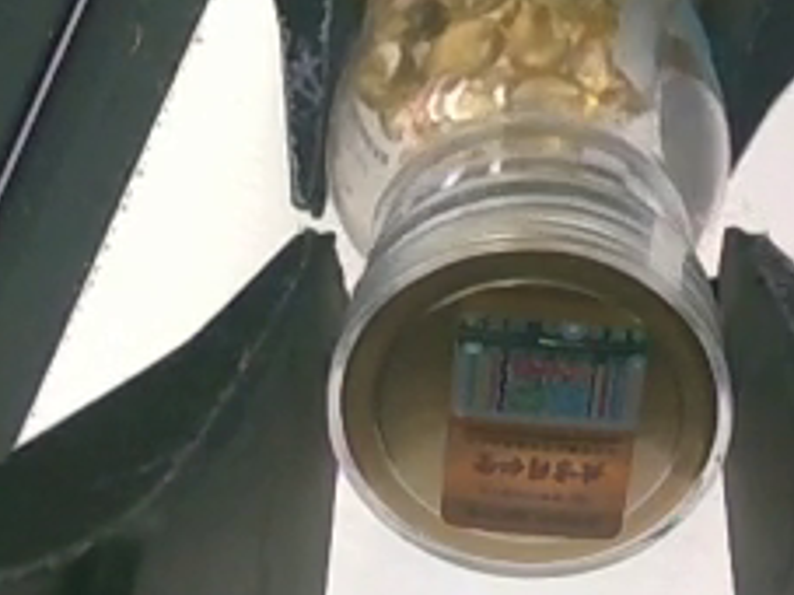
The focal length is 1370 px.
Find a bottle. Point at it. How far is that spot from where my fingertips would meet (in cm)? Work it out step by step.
Where the fingertips would meet: at (533, 274), depth ~ 14.9 cm
Bottle: at (529, 131), depth ~ 15.1 cm
Ahead = object depth - fingertip depth = 15.1 - 14.9 = 0.2 cm
Right of the fingertips ~ 0.0 cm
Down from the fingertips ~ -1.6 cm
Distance = sqrt(ahead**2 + right**2 + down**2) = sqrt(0.2**2 + 0.0**2 + (-1.6)**2) = 1.6 cm
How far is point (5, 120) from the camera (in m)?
0.41
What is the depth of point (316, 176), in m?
0.20
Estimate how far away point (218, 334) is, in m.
0.11
